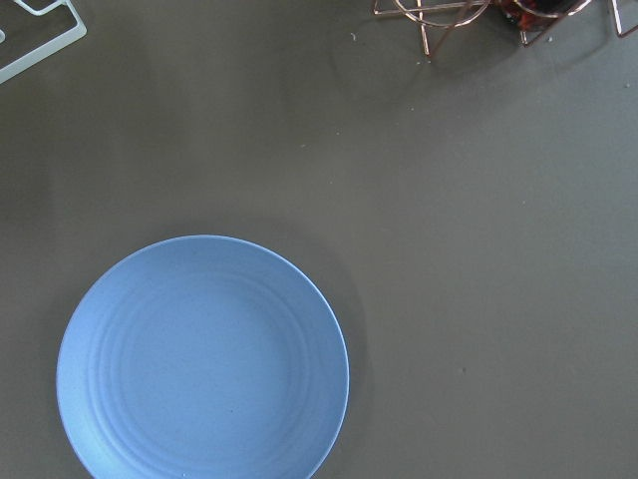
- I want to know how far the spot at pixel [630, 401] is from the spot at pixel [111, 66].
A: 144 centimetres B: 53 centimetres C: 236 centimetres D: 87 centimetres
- B: 53 centimetres
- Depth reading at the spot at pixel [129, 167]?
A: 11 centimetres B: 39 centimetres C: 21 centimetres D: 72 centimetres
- B: 39 centimetres
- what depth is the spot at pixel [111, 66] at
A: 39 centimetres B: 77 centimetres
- A: 39 centimetres
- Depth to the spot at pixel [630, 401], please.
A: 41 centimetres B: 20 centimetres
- A: 41 centimetres
